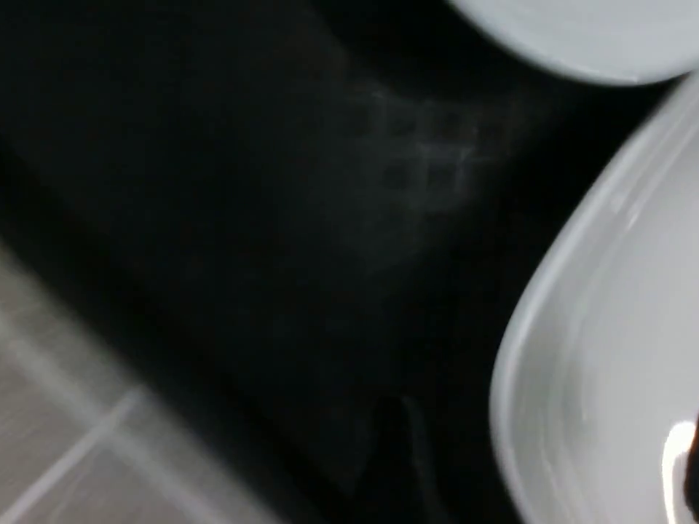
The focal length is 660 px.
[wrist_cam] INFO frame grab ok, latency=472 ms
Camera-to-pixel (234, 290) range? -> about 14.1 cm
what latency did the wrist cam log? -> 472 ms
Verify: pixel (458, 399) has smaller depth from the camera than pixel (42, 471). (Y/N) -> N
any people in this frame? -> No, nobody in view.
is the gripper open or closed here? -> Can't tell from this frame, the jaws aren't clearly visible.
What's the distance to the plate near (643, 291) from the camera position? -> about 15.5 cm
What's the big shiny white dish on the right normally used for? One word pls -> Serving
